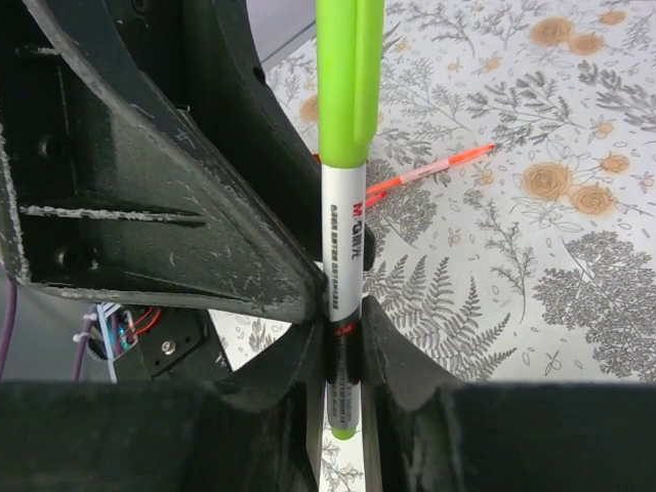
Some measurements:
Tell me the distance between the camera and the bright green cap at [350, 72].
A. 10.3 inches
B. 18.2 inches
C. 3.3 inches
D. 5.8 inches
C.
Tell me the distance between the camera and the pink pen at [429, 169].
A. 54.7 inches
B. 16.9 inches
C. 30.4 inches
B.
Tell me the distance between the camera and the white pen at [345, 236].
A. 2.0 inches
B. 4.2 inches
B.
